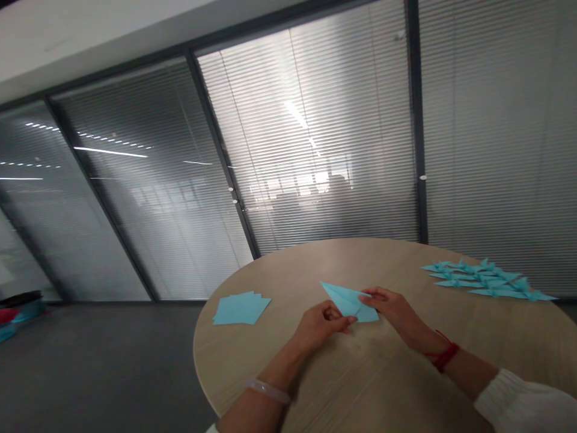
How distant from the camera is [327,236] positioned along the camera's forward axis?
1229mm

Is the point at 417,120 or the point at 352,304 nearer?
the point at 352,304

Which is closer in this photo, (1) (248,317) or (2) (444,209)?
(1) (248,317)

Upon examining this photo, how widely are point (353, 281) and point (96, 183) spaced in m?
2.038

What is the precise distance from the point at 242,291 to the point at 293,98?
49.23 inches

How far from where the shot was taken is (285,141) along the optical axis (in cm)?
112.4

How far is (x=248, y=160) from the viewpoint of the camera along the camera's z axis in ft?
4.008

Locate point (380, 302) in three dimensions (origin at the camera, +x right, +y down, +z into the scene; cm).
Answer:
(16.9, 21.2, 34.4)

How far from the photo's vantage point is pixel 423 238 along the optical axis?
111.7cm

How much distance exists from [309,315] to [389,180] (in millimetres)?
1036

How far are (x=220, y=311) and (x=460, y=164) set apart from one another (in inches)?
55.06

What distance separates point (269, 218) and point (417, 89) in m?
1.199

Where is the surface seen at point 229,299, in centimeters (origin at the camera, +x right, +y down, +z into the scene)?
(-17.6, 33.2, 58.5)

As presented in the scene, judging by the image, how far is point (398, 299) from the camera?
34.0 centimetres

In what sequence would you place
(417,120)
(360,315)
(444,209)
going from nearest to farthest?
1. (360,315)
2. (417,120)
3. (444,209)

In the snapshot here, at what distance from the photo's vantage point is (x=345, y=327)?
34.5 centimetres

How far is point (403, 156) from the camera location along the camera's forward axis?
1028 millimetres

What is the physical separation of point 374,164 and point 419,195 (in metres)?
0.351

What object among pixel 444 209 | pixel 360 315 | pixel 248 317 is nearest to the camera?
pixel 360 315

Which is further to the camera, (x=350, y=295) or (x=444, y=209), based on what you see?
(x=444, y=209)

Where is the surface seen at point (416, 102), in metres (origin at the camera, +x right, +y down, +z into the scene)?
(0.616, -0.729, 0.893)

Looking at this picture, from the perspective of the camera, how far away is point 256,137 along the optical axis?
1.155 metres

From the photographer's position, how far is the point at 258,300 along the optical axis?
54.9cm
